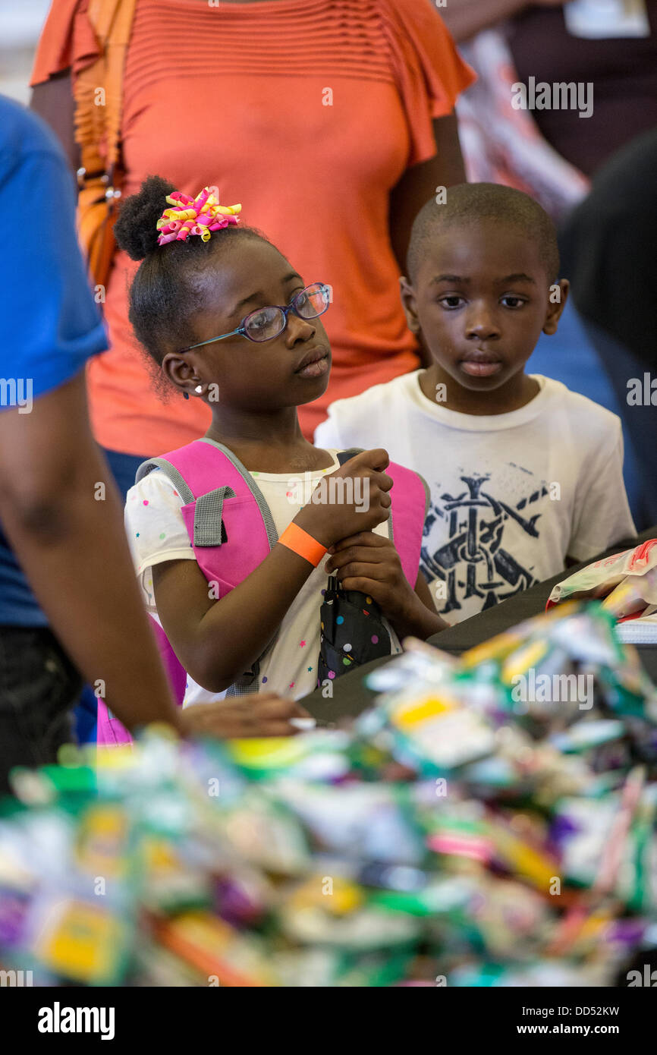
* **the pink backpack located at (249, 539) actual length (metres):** 0.4
* **the eyeglasses located at (278, 316) distance from the pink backpack located at (249, 539) (metres):** 0.2
* **the boy in white t-shirt located at (489, 408) span across (metres):** 0.4
* **distant one of the boy in white t-shirt located at (489, 408), the eyeglasses located at (278, 316):** boy in white t-shirt
* **the girl with glasses located at (251, 429) z distance from camera (metres):** 1.7
